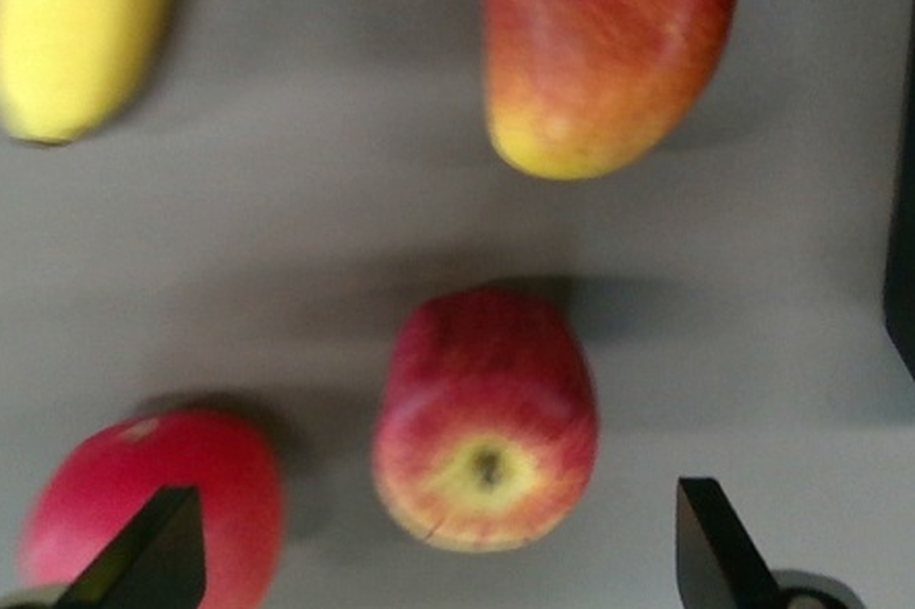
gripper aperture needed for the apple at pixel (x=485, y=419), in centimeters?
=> I'd say 6.2 cm.
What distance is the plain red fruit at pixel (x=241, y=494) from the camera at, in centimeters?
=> Approximately 25.6 cm.
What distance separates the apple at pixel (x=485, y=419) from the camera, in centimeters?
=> Around 21.6 cm.
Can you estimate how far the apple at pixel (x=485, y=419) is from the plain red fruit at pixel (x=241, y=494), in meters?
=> About 0.096 m apart.
